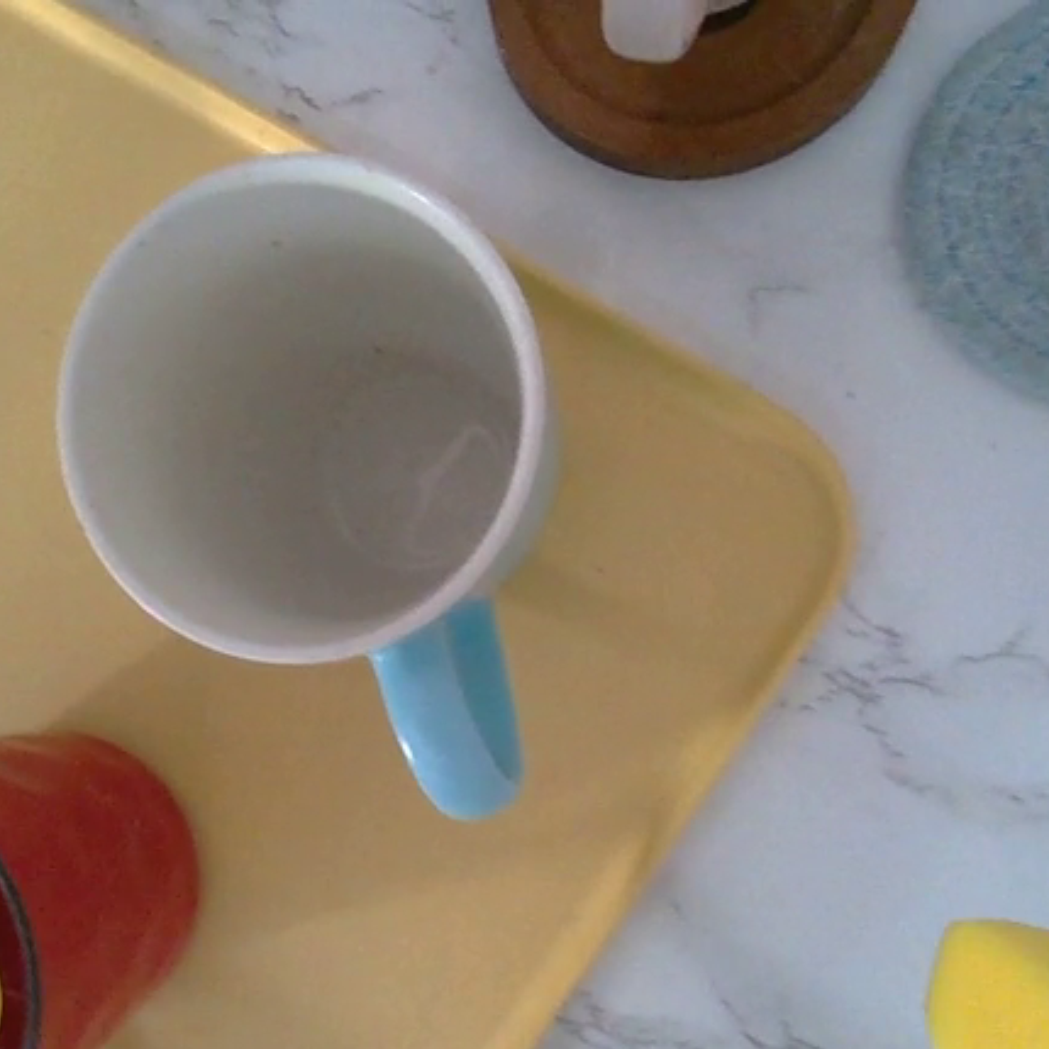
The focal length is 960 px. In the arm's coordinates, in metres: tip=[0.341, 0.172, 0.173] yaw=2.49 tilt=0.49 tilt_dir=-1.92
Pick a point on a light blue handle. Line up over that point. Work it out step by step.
Light blue handle: at (442, 676)
Spot straight below the gripper: (562, 757)
Gap right in the picture ~ -0.014 m
Gap up in the picture ~ 0.025 m
Picture right, in the arm's axes = (cos(yaw), sin(yaw)) = (cos(2.49), sin(2.49)) = (-0.795, 0.606)
Picture up, in the arm's axes = (-sin(yaw), cos(yaw)) = (-0.606, -0.795)
Move = gap right * picture right + gap up * picture up = -0.014 * (-0.795, 0.606) + 0.025 * (-0.606, -0.795) = (-0.004, -0.028) m
New position = tip + move = (0.341, 0.172) + (-0.004, -0.028) = (0.337, 0.144) m
Distance to move = sqrt((-0.004)**2 + (-0.028)**2) = 0.028 m
Lined up before moving (within 0.02 m)? 0.028 >= 0.02, so no
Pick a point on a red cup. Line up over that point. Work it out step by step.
Red cup: at (47, 835)
Spot straight below the gripper: (562, 757)
Gap right in the picture ~ -0.106 m
Gap up in the picture ~ -0.011 m
Picture right, in the arm's axes = (cos(yaw), sin(yaw)) = (cos(2.49), sin(2.49)) = (-0.795, 0.606)
Picture up, in the arm's axes = (-sin(yaw), cos(yaw)) = (-0.606, -0.795)
Move = gap right * picture right + gap up * picture up = -0.106 * (-0.795, 0.606) + (-0.011) * (-0.606, -0.795) = (0.091, -0.055) m
New position = tip + move = (0.341, 0.172) + (0.091, -0.055) = (0.432, 0.117) m
Distance to move = sqrt(0.091**2 + (-0.055)**2) = 0.106 m
Lined up before moving (within 0.02 m)? 0.106 >= 0.02, so no
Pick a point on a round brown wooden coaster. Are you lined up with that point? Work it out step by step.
Round brown wooden coaster: at (774, 71)
Spot straight below the gripper: (562, 757)
Gap right in the picture ~ 0.053 m
Gap up in the picture ~ 0.171 m
Picture right, in the arm's axes = (cos(yaw), sin(yaw)) = (cos(2.49), sin(2.49)) = (-0.795, 0.606)
Picture up, in the arm's axes = (-sin(yaw), cos(yaw)) = (-0.606, -0.795)
Move = gap right * picture right + gap up * picture up = 0.053 * (-0.795, 0.606) + 0.171 * (-0.606, -0.795) = (-0.146, -0.104) m
New position = tip + move = (0.341, 0.172) + (-0.146, -0.104) = (0.195, 0.068) m
Distance to move = sqrt((-0.146)**2 + (-0.104)**2) = 0.179 m
Lined up (within 0.02 m)? 0.179 >= 0.02, so no
